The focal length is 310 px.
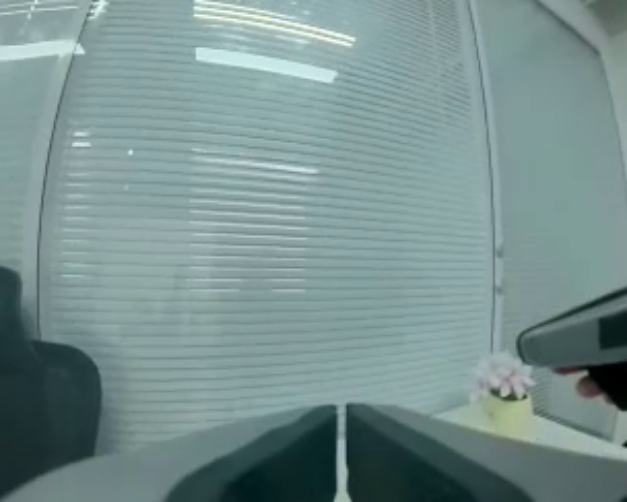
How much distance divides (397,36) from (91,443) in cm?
113.2

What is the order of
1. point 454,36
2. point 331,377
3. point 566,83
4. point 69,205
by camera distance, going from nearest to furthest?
point 69,205 → point 331,377 → point 454,36 → point 566,83

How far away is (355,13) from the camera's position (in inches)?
27.85

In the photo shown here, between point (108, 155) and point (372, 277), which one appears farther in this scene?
point (372, 277)

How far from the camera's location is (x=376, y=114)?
0.706 metres

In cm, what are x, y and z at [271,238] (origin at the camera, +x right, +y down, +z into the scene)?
(-8.5, -2.5, 62.2)

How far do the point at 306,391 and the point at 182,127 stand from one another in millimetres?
599

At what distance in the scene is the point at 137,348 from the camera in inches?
21.27

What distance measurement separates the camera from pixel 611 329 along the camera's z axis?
0.122 m

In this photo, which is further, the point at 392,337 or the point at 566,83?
the point at 566,83

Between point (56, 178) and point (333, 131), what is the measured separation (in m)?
0.576

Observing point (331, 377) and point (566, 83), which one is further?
point (566, 83)

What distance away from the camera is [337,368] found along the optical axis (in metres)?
0.650

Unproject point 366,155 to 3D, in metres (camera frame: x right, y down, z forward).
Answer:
(0.119, -0.219, 0.692)

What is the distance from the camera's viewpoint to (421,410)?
0.706m

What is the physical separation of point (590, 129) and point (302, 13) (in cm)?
131.6

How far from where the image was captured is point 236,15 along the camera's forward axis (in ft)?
2.022

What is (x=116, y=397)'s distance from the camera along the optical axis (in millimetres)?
523

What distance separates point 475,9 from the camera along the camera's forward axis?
33.18 inches

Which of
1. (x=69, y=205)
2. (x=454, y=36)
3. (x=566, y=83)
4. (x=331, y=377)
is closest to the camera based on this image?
(x=69, y=205)

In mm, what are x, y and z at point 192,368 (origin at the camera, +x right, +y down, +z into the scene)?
(-236, 226, 566)

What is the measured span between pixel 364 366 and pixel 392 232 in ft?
1.035

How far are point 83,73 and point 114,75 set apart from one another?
0.069 metres
